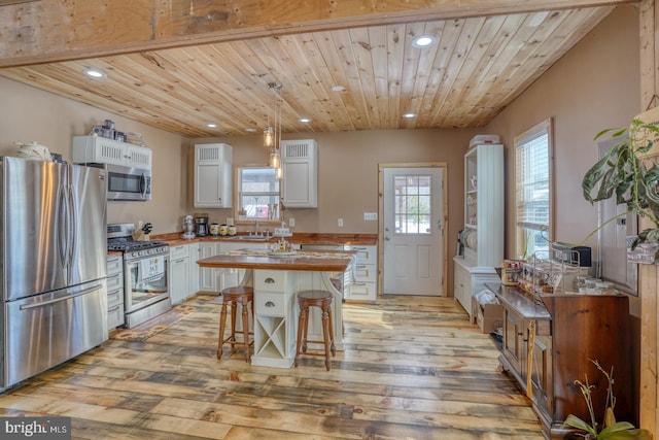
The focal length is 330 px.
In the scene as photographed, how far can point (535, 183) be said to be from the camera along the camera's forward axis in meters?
3.27

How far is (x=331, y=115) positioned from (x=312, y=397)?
335 centimetres

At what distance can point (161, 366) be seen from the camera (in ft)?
9.57

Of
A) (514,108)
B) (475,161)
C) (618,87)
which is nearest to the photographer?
(618,87)

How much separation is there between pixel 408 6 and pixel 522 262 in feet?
6.57

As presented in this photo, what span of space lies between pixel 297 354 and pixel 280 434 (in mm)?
898

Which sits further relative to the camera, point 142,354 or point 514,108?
point 514,108

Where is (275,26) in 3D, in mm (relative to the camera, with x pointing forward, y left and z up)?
(1816, 294, 1051)

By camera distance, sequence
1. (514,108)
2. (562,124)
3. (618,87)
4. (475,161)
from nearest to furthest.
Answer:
1. (618,87)
2. (562,124)
3. (514,108)
4. (475,161)

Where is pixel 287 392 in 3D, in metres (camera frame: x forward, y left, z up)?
(2.50, 0.31, -1.29)

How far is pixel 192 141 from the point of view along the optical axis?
19.1 ft

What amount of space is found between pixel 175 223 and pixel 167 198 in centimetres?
45

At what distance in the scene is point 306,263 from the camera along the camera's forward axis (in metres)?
2.74

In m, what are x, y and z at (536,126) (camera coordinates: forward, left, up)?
(3.10, -1.93, 0.87)

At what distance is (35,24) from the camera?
2.16 metres

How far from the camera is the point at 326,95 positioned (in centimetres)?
363

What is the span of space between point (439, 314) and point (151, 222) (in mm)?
4269

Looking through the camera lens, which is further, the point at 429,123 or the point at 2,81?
the point at 429,123

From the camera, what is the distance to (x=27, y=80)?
321 centimetres

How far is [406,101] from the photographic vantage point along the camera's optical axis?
3.84 metres

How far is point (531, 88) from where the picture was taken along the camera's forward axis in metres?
3.29

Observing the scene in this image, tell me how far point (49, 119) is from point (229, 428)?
3.62 meters

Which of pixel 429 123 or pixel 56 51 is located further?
pixel 429 123
